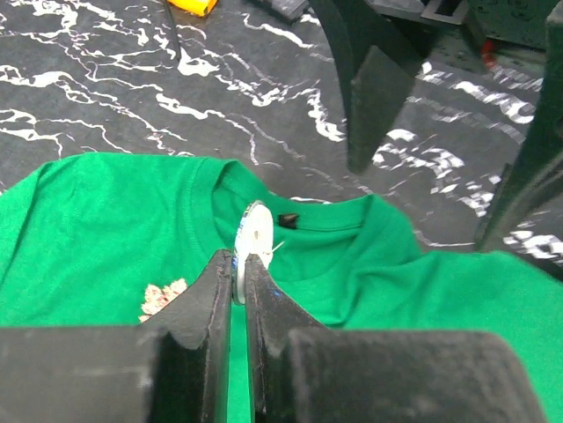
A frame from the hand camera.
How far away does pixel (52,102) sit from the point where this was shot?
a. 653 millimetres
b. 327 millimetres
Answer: b.
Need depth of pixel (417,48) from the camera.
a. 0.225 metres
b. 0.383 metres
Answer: a.
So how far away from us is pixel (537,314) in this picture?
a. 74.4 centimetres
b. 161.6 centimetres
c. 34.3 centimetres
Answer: c.
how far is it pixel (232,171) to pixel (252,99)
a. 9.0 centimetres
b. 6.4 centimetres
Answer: a.
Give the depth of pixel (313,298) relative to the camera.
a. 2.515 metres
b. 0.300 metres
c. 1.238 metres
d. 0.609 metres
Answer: b.
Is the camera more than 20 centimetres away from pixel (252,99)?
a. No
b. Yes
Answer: b.
